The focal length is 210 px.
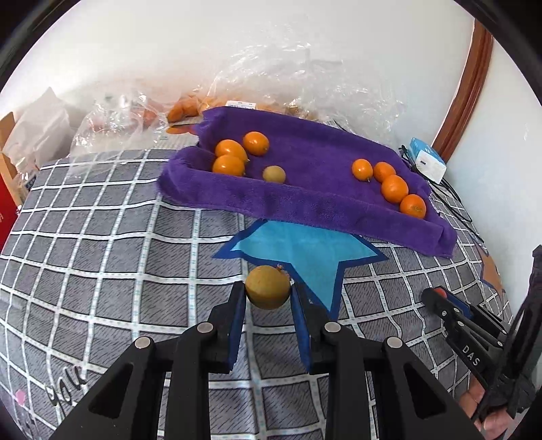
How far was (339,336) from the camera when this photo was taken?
0.226ft

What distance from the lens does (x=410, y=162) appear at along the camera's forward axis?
1.231ft

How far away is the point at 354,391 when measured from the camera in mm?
43

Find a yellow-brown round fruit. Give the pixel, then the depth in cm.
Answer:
[268,287], 10.6 cm

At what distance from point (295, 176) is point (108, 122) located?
0.985 feet

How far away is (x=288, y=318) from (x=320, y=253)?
7.2cm

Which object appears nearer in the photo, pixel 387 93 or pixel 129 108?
pixel 129 108

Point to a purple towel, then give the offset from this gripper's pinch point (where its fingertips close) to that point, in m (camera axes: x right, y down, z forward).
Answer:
[305, 200], offset (0.034, -0.066, 0.054)

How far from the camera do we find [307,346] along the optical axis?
0.070m

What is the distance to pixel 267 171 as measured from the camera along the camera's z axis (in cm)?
21.6

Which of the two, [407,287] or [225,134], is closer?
[407,287]

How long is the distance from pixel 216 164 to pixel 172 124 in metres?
0.211

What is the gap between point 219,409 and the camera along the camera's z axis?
0.091m

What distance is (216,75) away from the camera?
1.007ft

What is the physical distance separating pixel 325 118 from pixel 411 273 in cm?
30.5

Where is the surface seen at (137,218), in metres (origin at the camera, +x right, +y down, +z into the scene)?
(-0.123, -0.015, 0.167)

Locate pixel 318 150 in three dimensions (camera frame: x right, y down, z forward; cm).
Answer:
(8.3, -13.8, 31.4)

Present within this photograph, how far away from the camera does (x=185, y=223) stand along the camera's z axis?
17.9 cm
